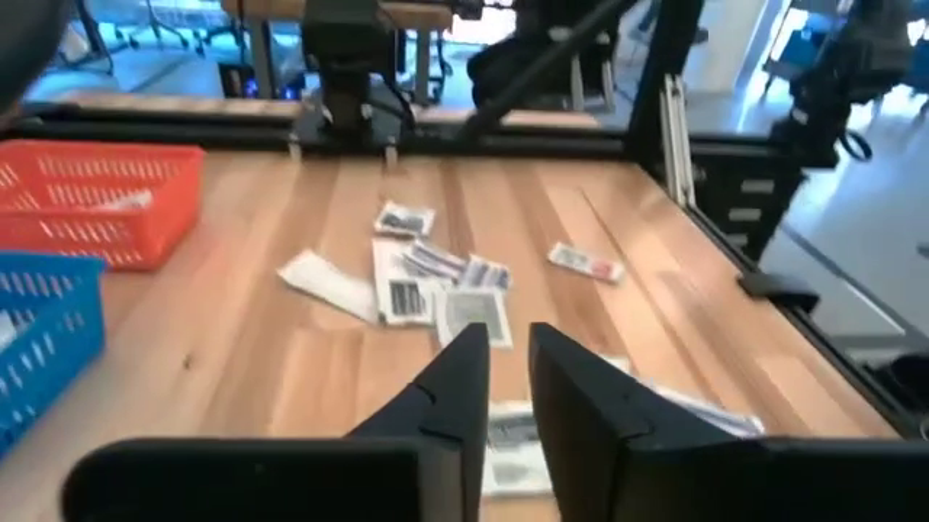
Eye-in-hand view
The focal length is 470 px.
The Euclidean distance from the gripper fingertips to the blue tray at pixel x=50, y=283 is 29.6 centimetres.
